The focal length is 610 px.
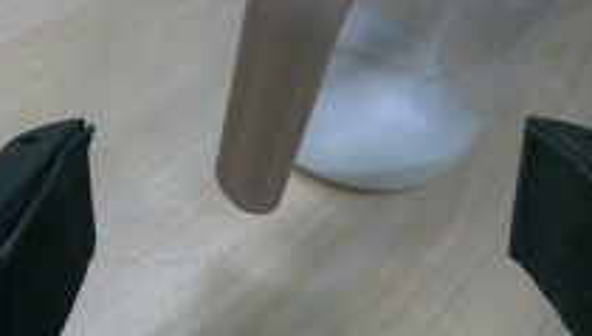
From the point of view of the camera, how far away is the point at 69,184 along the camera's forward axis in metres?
0.089

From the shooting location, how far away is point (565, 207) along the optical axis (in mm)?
87

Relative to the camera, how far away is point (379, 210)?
18.1 cm

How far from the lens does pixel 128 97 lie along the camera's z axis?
18.9 centimetres

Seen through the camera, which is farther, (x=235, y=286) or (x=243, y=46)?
(x=235, y=286)

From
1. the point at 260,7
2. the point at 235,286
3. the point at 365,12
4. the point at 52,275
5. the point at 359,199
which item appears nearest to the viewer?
the point at 52,275

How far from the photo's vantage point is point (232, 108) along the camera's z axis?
126 mm

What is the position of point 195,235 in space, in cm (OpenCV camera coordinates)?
(-2.7, 1.8, 16.5)

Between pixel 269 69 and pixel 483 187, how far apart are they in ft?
0.342

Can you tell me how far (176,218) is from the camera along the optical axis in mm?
167

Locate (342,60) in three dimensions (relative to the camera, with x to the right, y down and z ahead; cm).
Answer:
(1.1, -2.6, 14.6)

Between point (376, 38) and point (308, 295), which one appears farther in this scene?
point (308, 295)

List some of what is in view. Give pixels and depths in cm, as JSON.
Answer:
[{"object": "jar", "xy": [427, 38], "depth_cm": 13.7}]

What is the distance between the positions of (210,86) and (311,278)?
72 millimetres

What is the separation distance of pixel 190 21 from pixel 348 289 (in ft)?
0.364

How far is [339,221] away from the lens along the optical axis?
17.6 centimetres

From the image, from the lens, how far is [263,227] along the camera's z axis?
0.170 m

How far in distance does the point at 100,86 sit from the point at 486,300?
129 mm
